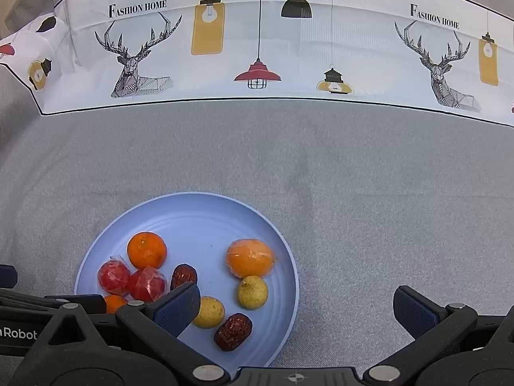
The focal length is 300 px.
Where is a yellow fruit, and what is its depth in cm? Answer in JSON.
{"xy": [252, 290], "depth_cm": 22.8}
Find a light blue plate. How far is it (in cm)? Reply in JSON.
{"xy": [198, 225], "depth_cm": 28.3}
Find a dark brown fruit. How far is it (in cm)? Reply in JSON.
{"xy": [234, 331], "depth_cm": 20.9}
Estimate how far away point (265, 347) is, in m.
0.214
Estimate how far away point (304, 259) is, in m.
0.278
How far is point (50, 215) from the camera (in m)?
0.273
